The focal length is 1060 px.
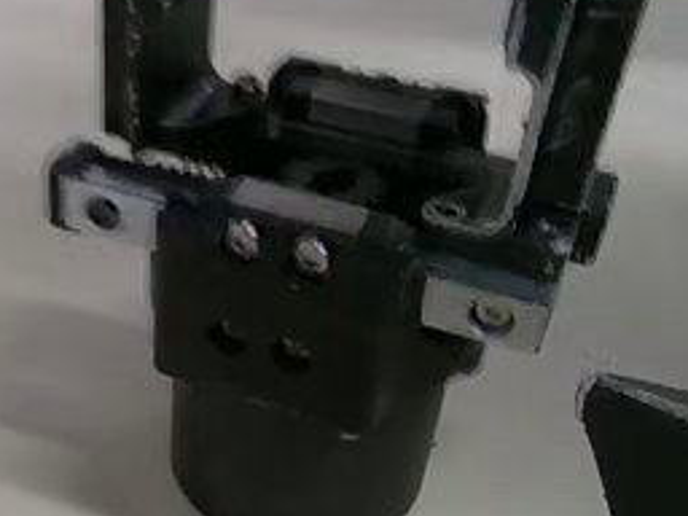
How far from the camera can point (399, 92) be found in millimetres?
181

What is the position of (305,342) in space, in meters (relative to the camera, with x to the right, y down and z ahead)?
(-0.006, 0.012, 0.149)

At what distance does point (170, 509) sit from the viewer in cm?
18.2

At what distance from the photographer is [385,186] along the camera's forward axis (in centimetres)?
16.8

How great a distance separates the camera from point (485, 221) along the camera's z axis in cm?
15.0

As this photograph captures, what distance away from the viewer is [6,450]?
7.31 inches

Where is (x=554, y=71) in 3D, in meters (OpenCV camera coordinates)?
(0.025, -0.023, 0.139)

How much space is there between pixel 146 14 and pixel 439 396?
7.7cm

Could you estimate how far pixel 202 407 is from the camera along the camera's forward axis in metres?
0.170

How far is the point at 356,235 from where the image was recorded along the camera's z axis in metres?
0.141

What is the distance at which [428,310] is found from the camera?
0.150 meters

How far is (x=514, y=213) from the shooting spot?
0.149 metres

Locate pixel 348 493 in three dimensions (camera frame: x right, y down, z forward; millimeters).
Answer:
(0, 38, 172)

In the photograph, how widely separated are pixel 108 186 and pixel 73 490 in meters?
0.059
